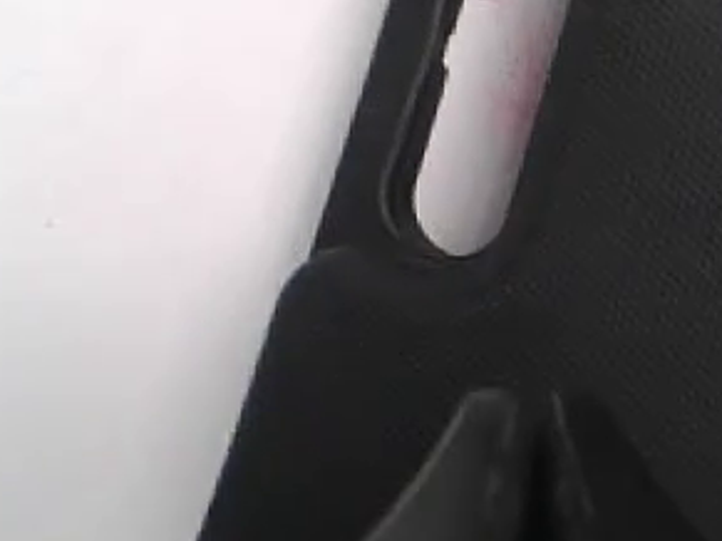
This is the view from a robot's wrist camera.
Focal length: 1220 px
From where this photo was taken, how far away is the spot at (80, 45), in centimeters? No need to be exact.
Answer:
31 cm
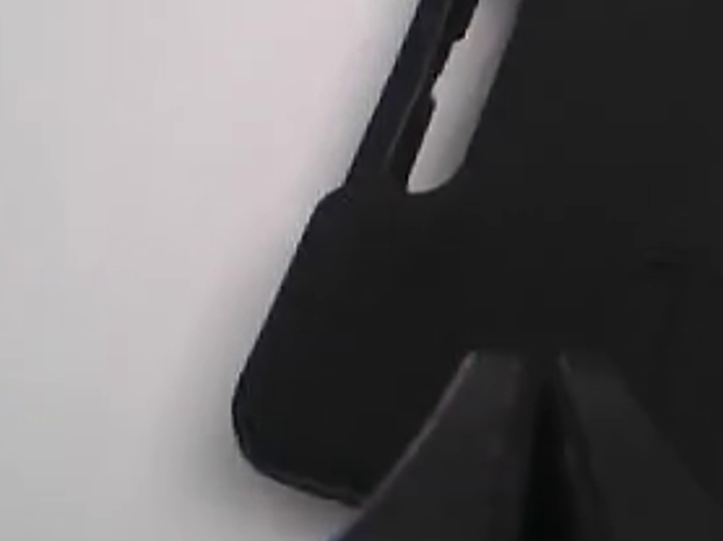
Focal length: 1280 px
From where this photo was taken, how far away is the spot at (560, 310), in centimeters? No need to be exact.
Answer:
35 cm
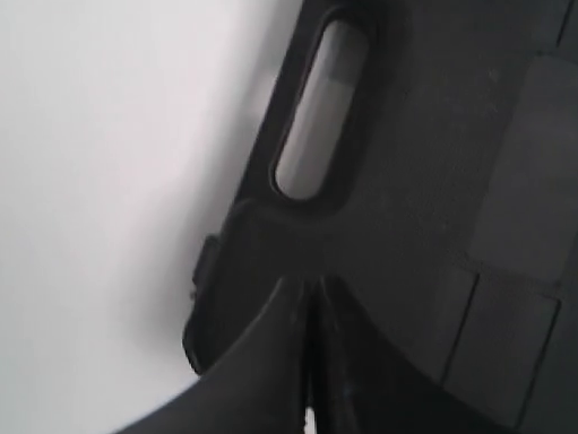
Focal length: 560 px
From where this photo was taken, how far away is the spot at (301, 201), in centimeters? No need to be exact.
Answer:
25 cm
